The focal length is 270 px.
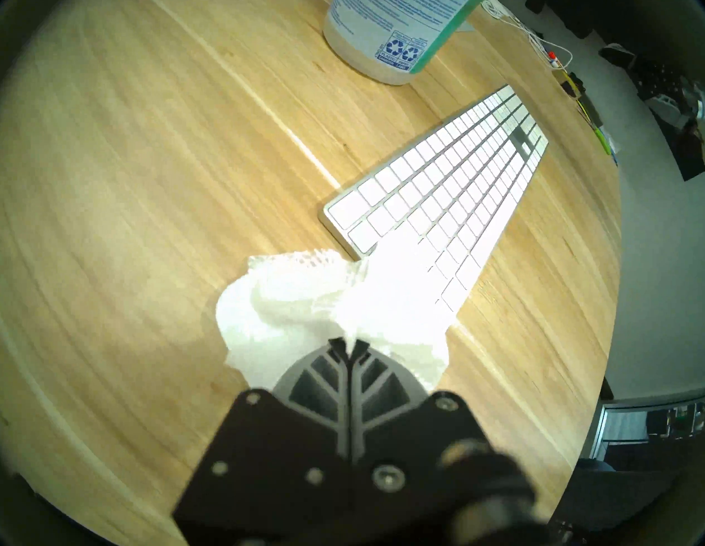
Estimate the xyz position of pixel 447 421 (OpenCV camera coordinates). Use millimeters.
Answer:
(25, 38, 66)

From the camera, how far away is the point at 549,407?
22.1cm

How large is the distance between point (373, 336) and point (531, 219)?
26.1 centimetres

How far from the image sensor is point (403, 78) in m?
0.232

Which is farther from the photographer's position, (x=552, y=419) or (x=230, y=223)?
(x=552, y=419)

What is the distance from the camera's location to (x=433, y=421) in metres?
0.067

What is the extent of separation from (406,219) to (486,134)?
0.587ft

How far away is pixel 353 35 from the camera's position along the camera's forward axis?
196 mm

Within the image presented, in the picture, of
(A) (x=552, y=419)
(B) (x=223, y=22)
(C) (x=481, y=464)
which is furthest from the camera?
(A) (x=552, y=419)

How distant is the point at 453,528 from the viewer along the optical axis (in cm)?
3.8

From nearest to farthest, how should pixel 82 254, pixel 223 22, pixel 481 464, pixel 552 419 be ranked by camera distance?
pixel 481 464 → pixel 82 254 → pixel 223 22 → pixel 552 419

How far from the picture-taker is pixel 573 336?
268 millimetres

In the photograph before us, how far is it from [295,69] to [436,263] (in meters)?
0.183

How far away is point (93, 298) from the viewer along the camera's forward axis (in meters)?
0.104

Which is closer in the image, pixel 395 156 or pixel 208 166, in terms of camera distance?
pixel 208 166

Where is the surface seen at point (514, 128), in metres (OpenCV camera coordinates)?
(0.212, -0.189, 0.323)

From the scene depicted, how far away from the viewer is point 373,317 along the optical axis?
0.132m

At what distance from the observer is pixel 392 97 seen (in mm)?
234

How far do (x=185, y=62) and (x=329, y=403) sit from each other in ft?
0.736

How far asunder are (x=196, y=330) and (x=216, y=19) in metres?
0.241

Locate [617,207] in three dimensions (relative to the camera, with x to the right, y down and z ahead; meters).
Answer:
(0.613, -0.151, 0.521)

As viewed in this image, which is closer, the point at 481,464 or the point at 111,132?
the point at 481,464

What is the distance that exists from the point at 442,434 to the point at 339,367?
48mm
